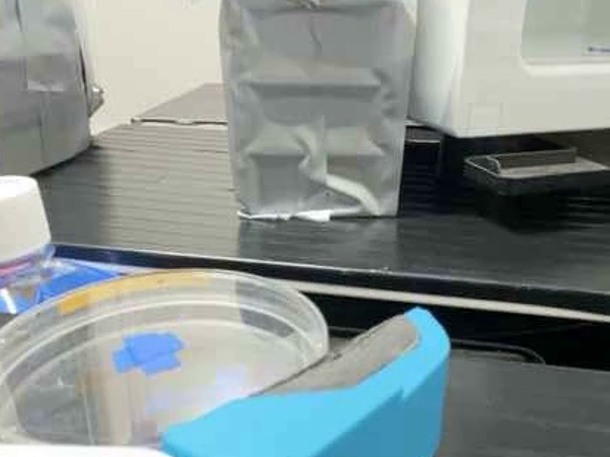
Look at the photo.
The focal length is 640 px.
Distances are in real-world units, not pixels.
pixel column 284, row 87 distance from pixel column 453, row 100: 9 centimetres.
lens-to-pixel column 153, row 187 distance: 41 centimetres.
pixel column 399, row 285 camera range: 28 centimetres.
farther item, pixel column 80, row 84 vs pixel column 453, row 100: Pixel column 80, row 84.
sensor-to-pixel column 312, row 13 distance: 31 centimetres.
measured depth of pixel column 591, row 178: 32 centimetres.
